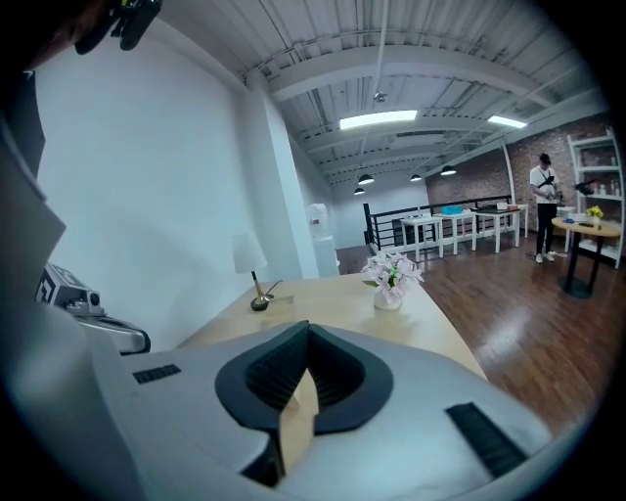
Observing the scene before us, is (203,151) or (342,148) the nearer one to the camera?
(203,151)

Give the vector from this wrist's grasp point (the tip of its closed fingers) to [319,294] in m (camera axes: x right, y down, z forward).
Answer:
(0.043, 0.174, 0.622)

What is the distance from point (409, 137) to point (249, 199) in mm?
3627

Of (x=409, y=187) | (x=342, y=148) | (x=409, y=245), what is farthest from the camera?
(x=409, y=187)

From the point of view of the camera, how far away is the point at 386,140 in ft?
9.65

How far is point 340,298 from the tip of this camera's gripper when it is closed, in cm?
57.7

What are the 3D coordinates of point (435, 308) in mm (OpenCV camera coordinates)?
(428, 206, 404)

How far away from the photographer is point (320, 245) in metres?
1.83

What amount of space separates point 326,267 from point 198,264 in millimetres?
1470

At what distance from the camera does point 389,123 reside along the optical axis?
6.954 feet

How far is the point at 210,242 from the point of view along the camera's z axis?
2.392 feet

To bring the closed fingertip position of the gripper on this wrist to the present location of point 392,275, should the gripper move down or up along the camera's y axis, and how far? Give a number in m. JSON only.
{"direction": "down", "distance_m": 0.031}

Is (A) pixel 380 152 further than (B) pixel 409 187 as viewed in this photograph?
No

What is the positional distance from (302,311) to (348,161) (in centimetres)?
451.5

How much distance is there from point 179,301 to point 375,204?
16.106 ft

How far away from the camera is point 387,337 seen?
0.37 meters

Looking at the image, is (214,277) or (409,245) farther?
(409,245)

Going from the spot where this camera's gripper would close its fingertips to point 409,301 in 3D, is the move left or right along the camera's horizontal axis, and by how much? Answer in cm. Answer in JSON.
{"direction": "right", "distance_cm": 37.8}

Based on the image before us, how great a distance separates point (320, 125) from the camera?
7.577ft

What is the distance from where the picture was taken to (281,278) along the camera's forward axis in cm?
135.3

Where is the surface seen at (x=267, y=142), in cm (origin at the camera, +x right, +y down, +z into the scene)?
(-38.0, -91.2, 107.2)

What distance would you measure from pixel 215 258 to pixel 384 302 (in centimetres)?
86.0

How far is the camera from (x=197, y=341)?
47.3 cm

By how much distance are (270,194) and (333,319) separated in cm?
107.6

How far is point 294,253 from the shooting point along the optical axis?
127.9 centimetres

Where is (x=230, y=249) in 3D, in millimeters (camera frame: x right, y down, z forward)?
(-518, -2, 866)

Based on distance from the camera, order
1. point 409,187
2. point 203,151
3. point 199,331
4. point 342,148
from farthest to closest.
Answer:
1. point 409,187
2. point 342,148
3. point 203,151
4. point 199,331
